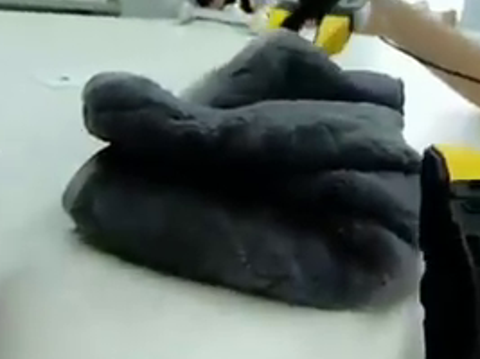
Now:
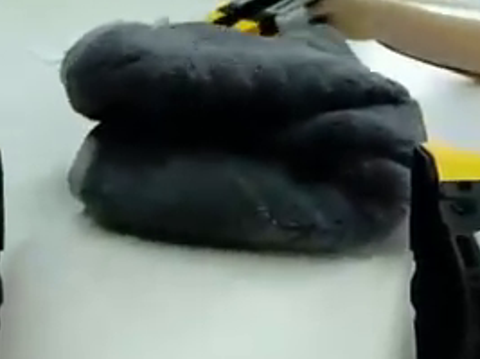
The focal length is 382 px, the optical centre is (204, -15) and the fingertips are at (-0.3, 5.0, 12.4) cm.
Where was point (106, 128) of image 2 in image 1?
[113, 151]
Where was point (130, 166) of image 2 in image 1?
[130, 191]
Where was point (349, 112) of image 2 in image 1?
[354, 173]
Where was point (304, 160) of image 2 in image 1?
[304, 212]
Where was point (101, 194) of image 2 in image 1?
[93, 214]
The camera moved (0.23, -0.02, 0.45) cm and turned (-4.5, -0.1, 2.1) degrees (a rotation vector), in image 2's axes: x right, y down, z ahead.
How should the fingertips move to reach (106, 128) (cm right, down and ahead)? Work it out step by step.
In image 1: (113, 151)
Lens distortion: too large to triangulate
Depth ≈ 15.6 cm
Right of the camera ≈ -4.3 cm
Down from the camera ≈ 6.3 cm
From the fingertips = (right, down, depth) - fingertips = (-4.3, 6.3, 15.6) - (-0.3, 5.0, 12.4) = (-4.0, 1.3, 3.2) cm
Would closing now pinch that exact spot? no
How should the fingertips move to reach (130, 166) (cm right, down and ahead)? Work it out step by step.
In image 1: (130, 191)
Lens distortion: too large to triangulate
Depth ≈ 14.1 cm
Right of the camera ≈ -3.0 cm
Down from the camera ≈ 7.4 cm
From the fingertips = (right, down, depth) - fingertips = (-3.0, 7.4, 14.1) - (-0.3, 5.0, 12.4) = (-2.7, 2.4, 1.7) cm
Would closing now pinch that exact spot? no
